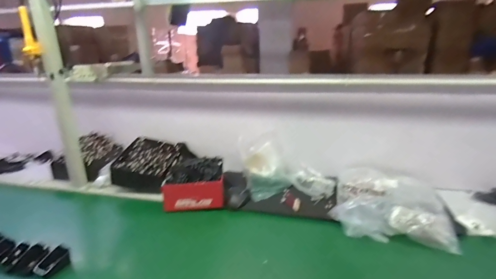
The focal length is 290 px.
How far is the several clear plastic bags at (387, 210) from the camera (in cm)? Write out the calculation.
Edges: (328, 213), (457, 235)
Real span across the view: about 39.5 cm
Span in the image = sqrt((457 - 328)^2 + (235 - 213)^2) = 131 px
Distance = focal length * real span / span in the image = 290 * 39.5 / 131 = 87.4 cm
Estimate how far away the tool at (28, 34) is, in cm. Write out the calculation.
Edges: (18, 6), (35, 56)
Real span across the view: about 16.7 cm
Span in the image = sqrt((35 - 18)^2 + (56 - 6)^2) = 53 px
Distance = focal length * real span / span in the image = 290 * 16.7 / 53 = 91.4 cm
